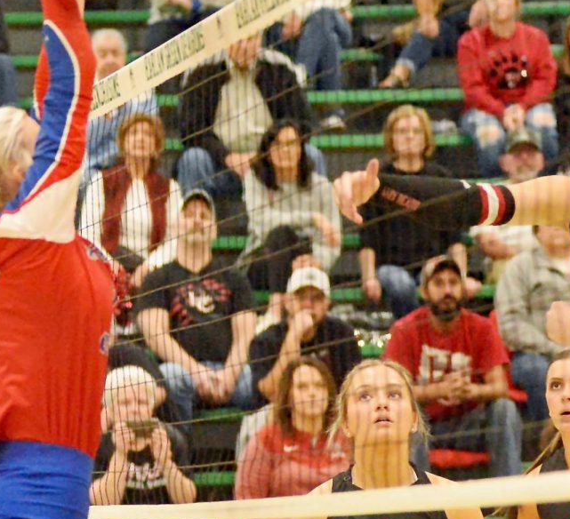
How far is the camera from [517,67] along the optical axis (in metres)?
18.8

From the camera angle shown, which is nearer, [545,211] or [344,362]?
[545,211]

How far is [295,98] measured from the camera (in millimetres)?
17123

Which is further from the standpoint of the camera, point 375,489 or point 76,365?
point 375,489

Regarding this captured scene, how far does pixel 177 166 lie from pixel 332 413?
3671 millimetres

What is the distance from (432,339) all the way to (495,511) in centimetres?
183

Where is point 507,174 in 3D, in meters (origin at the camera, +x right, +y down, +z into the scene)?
(1.18, -0.45, 18.31)

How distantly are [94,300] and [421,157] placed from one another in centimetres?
809

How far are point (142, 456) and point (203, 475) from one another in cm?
46

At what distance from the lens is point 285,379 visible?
14924mm

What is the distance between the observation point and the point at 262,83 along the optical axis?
1780 centimetres

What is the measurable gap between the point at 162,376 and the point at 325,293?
858mm

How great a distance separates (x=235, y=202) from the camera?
19.2 m

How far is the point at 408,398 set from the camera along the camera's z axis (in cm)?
1090

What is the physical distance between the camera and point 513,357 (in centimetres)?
1732

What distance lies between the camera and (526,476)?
28.1 feet

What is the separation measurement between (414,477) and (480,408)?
497cm

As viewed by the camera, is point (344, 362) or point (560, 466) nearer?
point (560, 466)

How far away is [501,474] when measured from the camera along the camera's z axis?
14936 millimetres

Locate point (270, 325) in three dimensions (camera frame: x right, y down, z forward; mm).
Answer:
(-66, 307, 15915)

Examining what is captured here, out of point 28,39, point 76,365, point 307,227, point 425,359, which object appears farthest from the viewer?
point 28,39

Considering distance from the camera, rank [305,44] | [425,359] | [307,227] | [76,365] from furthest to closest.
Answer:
[305,44] > [307,227] > [425,359] > [76,365]

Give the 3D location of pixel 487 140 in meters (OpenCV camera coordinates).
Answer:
(1.11, -0.65, 18.84)
